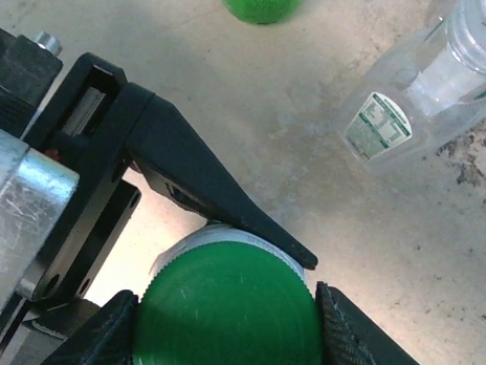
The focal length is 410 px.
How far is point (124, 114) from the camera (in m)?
0.126
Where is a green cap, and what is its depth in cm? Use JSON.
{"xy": [226, 351], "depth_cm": 8.3}
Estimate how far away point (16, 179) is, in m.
0.061
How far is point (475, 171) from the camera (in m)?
0.295
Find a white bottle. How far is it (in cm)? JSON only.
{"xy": [432, 88], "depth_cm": 19.1}
